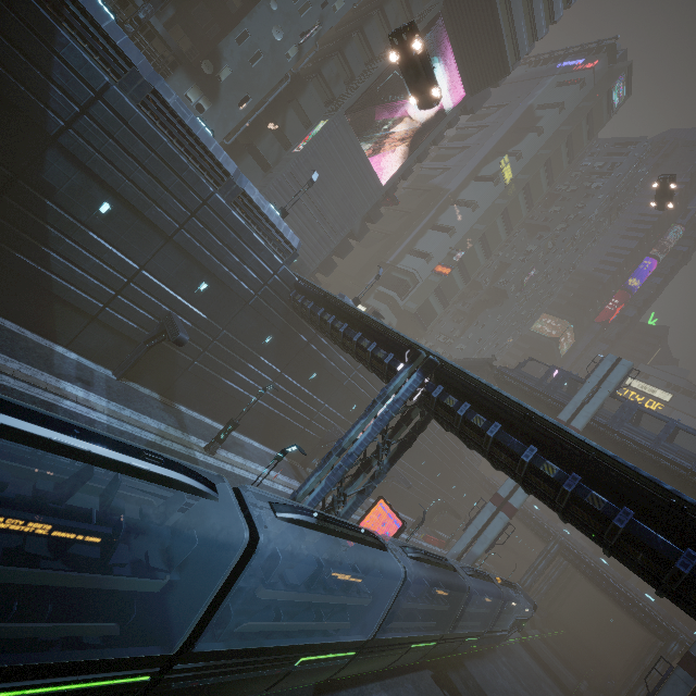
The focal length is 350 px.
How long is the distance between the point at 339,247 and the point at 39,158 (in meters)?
29.4

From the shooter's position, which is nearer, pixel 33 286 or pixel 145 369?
pixel 33 286

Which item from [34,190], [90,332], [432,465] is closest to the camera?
[34,190]

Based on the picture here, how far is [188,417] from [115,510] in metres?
17.2

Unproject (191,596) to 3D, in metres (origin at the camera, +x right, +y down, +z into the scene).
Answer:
(-3.43, 5.47, 7.66)

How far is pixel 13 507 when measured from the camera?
241 inches

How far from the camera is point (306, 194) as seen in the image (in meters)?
33.9

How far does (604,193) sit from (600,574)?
226ft

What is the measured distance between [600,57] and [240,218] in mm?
78479

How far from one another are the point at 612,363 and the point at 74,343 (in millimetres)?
42190

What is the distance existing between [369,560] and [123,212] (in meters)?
20.4

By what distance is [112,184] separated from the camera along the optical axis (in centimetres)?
1720

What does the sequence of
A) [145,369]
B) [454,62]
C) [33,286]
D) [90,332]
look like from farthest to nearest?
1. [454,62]
2. [145,369]
3. [90,332]
4. [33,286]

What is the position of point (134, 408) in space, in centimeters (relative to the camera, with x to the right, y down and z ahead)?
(-1172, 331, 1909)

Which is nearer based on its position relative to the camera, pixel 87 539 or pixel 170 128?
pixel 87 539

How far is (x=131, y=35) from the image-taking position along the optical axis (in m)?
23.0

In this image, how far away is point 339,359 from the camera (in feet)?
98.7

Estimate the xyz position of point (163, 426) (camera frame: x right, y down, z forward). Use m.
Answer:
(-10.47, 4.48, 19.77)

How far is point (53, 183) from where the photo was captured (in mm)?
16203

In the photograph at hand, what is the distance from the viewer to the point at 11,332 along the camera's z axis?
16.6m

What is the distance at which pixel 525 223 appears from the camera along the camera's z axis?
249ft

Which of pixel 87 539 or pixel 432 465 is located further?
pixel 432 465

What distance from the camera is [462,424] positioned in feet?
43.0
